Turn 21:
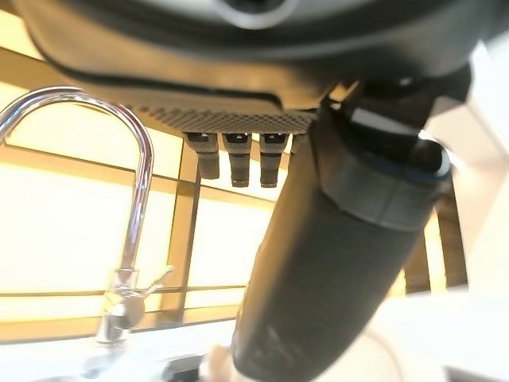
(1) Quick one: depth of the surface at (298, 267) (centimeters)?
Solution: 6.6 centimeters
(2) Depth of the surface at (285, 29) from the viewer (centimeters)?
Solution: 4.3 centimeters
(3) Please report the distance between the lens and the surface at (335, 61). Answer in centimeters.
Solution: 4.6 centimeters
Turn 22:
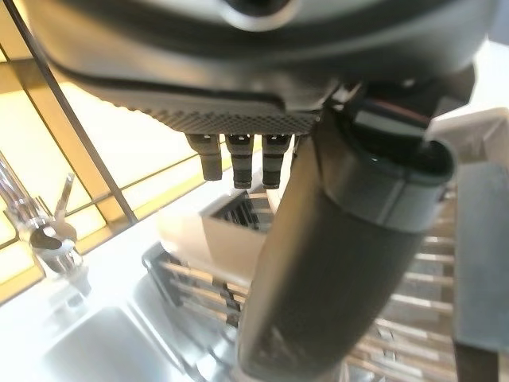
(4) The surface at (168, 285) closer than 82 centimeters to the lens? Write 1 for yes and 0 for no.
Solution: 1
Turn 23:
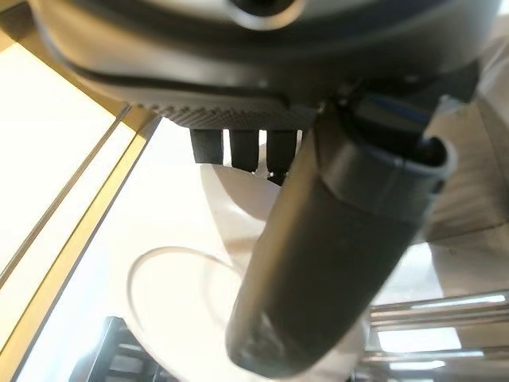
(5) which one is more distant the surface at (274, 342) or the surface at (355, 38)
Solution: the surface at (274, 342)
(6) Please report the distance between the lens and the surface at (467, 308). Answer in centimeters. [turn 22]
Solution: 12.7 centimeters
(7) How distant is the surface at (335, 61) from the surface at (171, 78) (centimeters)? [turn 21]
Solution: 3.4 centimeters
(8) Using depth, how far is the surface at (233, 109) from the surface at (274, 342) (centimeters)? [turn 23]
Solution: 6.9 centimeters
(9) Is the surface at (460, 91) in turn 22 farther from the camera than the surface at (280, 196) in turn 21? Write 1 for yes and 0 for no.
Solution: 0
